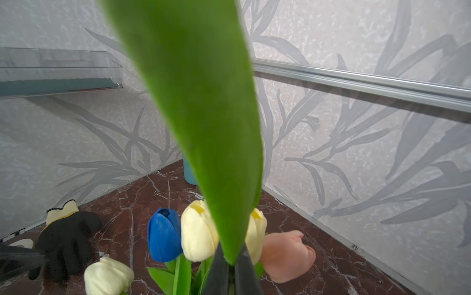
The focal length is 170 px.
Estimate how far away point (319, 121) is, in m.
0.447
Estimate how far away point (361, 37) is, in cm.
33.7
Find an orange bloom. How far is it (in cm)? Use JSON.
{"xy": [287, 258], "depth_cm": 13.4}
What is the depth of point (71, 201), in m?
0.517
